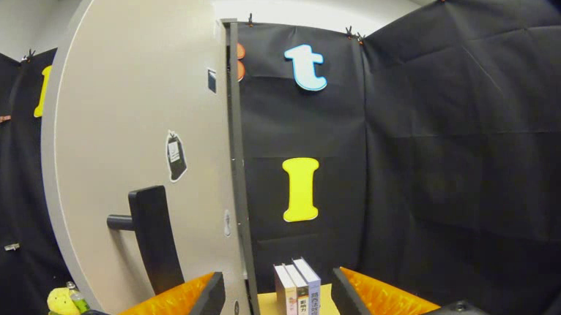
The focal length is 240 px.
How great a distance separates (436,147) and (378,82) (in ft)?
1.482

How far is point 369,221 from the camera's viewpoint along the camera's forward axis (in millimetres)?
1011

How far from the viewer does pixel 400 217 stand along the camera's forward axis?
34.80 inches

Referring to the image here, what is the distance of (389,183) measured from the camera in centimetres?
95.0

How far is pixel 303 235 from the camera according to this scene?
990 millimetres

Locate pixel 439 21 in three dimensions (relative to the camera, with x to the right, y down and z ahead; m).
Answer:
(0.605, -0.609, 0.609)

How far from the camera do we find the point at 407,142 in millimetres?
864

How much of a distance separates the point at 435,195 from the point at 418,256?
29.9cm

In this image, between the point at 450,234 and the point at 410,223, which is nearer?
the point at 450,234

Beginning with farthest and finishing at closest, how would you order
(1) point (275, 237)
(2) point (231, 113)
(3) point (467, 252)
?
(1) point (275, 237)
(3) point (467, 252)
(2) point (231, 113)

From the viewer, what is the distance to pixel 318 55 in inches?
40.20

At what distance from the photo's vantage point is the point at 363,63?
106.2cm

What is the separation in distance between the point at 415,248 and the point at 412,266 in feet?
0.318

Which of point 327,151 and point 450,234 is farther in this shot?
point 327,151

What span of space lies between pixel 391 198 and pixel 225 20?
3.114ft

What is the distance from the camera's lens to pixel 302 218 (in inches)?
39.00

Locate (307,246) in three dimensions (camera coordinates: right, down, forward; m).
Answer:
(0.125, 0.453, 0.993)

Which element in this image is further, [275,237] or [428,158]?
[275,237]

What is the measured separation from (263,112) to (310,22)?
0.633 meters

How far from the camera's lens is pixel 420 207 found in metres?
0.799

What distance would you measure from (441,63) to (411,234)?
76.9 cm

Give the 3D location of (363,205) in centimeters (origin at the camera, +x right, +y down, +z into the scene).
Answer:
(38.6, 25.2, 104.4)

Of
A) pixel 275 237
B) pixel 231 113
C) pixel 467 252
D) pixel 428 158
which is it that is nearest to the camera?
pixel 231 113
